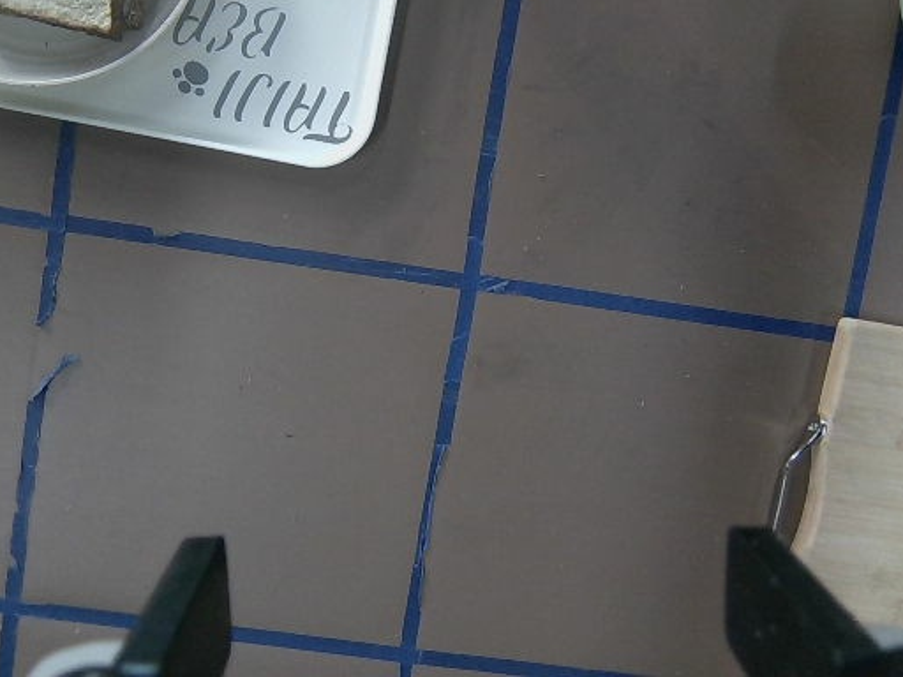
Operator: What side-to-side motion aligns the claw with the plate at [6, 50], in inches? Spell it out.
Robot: Left by ten inches
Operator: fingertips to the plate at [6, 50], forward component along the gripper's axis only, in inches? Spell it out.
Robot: Thirteen inches
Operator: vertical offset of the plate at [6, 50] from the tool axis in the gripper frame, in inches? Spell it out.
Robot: Up by five inches
